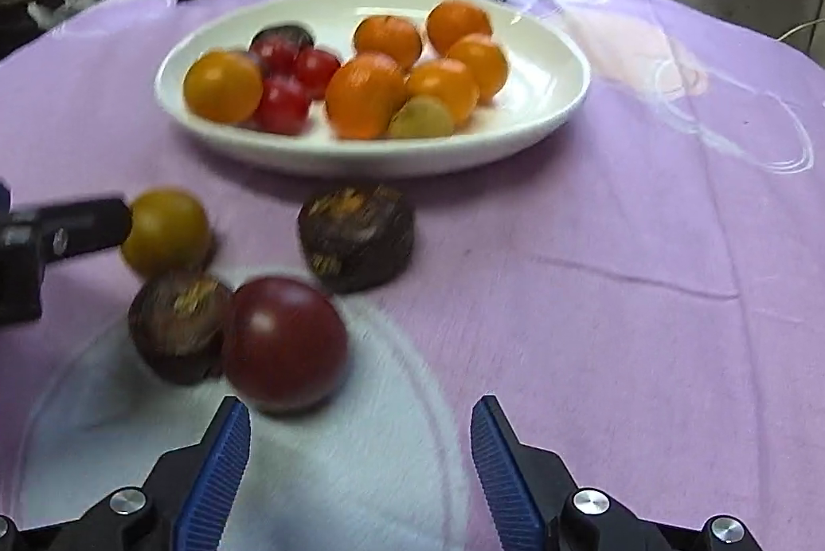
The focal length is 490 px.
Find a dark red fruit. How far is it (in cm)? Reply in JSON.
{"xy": [286, 349], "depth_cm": 13.1}
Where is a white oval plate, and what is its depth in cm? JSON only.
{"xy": [547, 86], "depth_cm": 26.6}
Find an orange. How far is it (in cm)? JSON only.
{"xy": [480, 53], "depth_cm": 24.2}
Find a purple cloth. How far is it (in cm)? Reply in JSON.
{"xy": [701, 295], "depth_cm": 17.7}
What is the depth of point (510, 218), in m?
0.210
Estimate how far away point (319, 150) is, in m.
0.186
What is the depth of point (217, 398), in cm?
15.8
